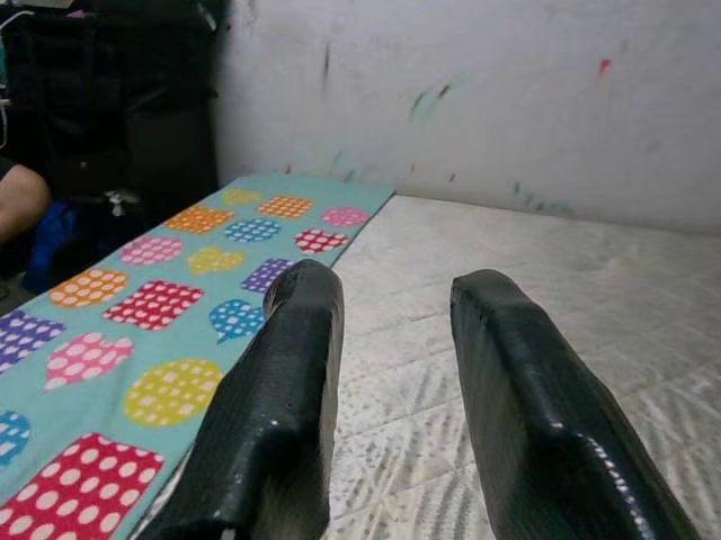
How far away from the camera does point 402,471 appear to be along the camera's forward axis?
21.21 inches

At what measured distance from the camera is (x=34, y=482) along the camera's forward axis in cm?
52.2

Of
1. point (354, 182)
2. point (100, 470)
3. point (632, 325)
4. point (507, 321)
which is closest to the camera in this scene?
point (507, 321)

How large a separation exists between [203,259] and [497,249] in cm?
65.8

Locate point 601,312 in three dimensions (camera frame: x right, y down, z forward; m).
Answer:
(0.443, 0.089, 0.852)

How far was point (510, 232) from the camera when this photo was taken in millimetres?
1153

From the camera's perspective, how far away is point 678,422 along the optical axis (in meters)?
0.622

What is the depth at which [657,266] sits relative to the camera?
101.5 centimetres

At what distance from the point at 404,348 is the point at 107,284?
0.591 meters

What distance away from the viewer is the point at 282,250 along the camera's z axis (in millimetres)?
1026

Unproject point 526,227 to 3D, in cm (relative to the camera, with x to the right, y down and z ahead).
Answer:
(42.4, -9.4, 118.5)

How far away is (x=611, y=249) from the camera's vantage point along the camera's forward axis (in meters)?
1.085

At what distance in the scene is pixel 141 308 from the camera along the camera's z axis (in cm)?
82.4

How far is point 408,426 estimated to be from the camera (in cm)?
59.9

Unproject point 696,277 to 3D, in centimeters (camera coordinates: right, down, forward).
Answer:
(70.7, 2.8, 97.3)

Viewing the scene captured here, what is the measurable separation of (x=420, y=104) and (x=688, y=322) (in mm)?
822

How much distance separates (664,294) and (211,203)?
108.2 centimetres

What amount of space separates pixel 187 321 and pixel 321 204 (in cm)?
56.8

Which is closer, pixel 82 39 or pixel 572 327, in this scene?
pixel 572 327

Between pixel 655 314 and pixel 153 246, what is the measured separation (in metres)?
1.030

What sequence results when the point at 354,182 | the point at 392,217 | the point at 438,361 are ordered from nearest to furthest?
the point at 438,361, the point at 392,217, the point at 354,182

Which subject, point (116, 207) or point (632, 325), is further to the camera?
point (116, 207)

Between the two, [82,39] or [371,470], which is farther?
[82,39]
